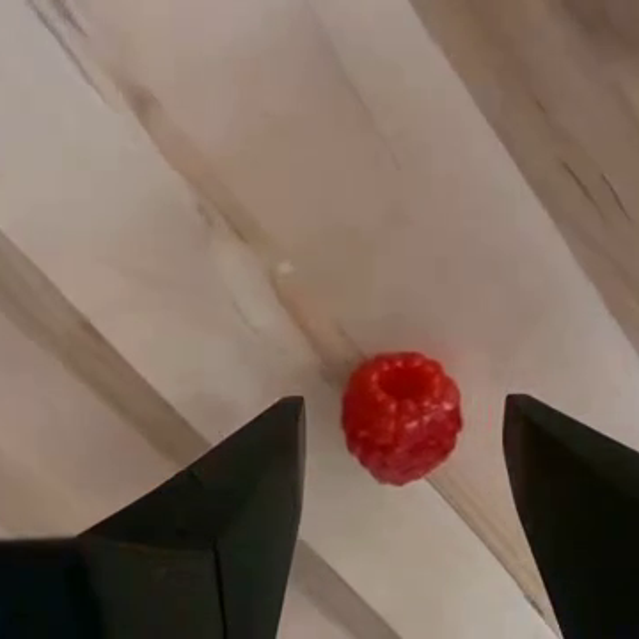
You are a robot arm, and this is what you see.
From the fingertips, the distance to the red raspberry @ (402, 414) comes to 0.4 centimeters.
